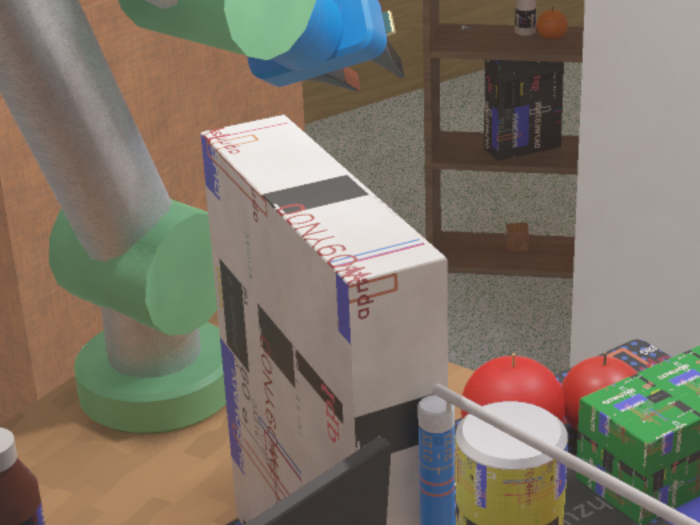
The estimated depth of the can located at (510, 515) from the camera is eighty-four centimetres.
Seen from the camera, of pixel (16, 251) and the box located at (327, 344) the further one is pixel (16, 251).
The distance from the camera to pixel (604, 243) comes out to two hundred twenty-nine centimetres.
The segment joining pixel (590, 423) and the box located at (327, 344) has a length of thirty centimetres.
Of pixel (243, 369) and pixel (338, 32), the one nearer the lens is pixel (243, 369).
The vector from the can located at (510, 515) to pixel (604, 243) has a length of one hundred forty-nine centimetres.
The image puts pixel (463, 51) at a depth of two hundred ninety-one centimetres.
